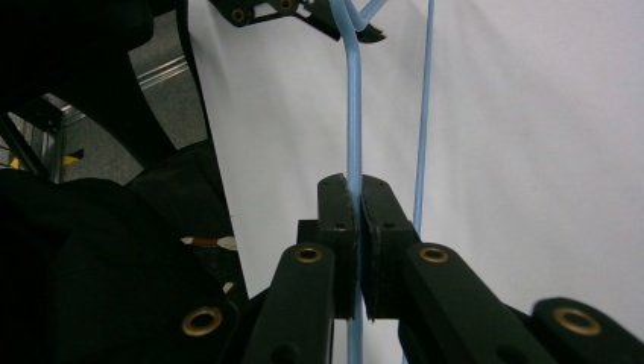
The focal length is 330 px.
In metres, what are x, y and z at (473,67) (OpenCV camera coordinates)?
(0.117, -0.089, 0.255)

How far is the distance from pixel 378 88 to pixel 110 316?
271mm

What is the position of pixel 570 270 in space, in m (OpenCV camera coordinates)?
(0.138, 0.049, 0.182)

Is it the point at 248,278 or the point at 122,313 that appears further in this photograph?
the point at 122,313

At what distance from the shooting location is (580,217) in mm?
192

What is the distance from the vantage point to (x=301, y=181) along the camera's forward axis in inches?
9.59

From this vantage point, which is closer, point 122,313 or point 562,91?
point 562,91

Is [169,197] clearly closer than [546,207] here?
No

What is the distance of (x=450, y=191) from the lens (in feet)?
0.708

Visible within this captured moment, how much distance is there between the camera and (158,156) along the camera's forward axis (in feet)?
1.742

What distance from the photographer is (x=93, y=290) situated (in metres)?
0.254

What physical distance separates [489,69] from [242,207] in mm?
215

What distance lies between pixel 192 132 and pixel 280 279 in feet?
4.063

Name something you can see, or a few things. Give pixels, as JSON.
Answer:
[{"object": "blue wire hanger", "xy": [353, 137]}]

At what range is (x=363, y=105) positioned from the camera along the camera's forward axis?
0.261 meters

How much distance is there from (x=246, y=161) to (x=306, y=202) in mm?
63

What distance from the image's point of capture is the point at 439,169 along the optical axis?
0.224 m

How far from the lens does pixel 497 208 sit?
0.672ft
